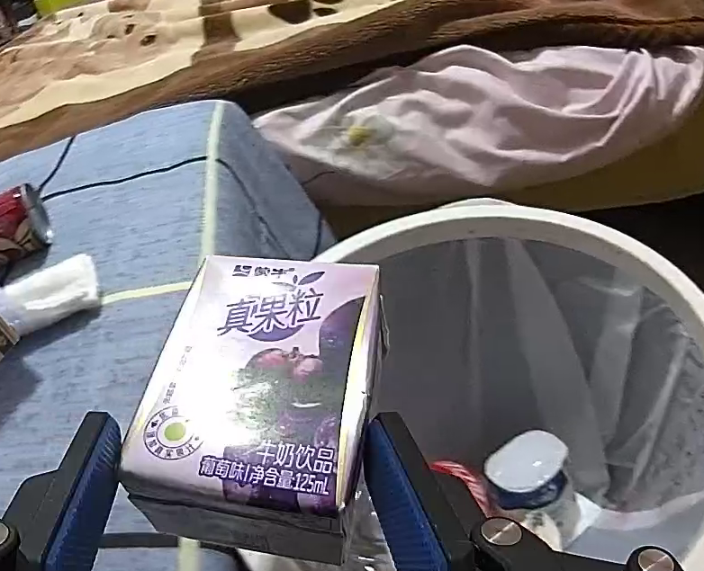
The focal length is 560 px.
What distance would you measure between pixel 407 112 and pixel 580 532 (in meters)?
0.48

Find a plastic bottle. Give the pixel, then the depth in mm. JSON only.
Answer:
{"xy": [529, 485], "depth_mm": 281}

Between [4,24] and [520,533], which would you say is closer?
[520,533]

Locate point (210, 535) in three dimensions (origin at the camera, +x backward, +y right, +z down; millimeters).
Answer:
(-118, -31, 59)

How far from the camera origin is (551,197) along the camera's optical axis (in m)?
0.67

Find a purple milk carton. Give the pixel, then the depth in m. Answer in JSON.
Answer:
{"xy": [264, 390], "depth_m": 0.121}

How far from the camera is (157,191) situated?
39.7 centimetres

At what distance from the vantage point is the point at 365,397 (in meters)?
0.12

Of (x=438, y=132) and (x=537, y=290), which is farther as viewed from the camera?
(x=438, y=132)

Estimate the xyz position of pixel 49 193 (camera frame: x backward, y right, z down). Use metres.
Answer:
(-0.428, -0.260, -0.082)

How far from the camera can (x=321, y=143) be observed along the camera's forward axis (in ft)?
1.99

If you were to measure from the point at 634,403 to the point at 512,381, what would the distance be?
0.08 metres

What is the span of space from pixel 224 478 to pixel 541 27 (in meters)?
0.70

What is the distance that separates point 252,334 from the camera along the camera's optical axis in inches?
5.21

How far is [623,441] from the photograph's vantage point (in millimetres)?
306

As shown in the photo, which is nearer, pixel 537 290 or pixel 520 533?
pixel 520 533

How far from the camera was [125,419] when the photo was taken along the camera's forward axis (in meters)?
0.24

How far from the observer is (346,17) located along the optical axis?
0.85 m

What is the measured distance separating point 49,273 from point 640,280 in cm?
34.1
